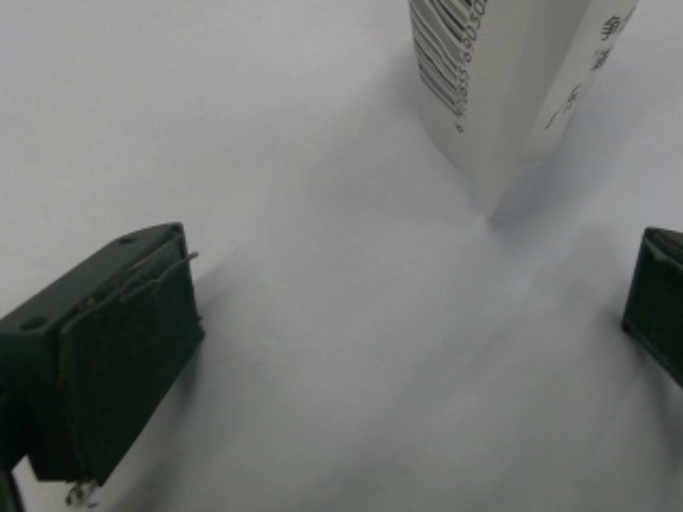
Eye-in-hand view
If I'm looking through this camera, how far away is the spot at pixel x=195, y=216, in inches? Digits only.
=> 4.4
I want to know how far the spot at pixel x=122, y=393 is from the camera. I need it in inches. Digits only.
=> 2.8
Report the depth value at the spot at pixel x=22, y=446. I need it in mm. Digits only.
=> 61
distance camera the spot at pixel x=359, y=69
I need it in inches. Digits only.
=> 5.0
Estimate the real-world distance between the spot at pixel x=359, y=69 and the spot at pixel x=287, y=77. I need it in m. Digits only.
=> 0.020
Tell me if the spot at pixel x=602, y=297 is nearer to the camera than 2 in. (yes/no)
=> no
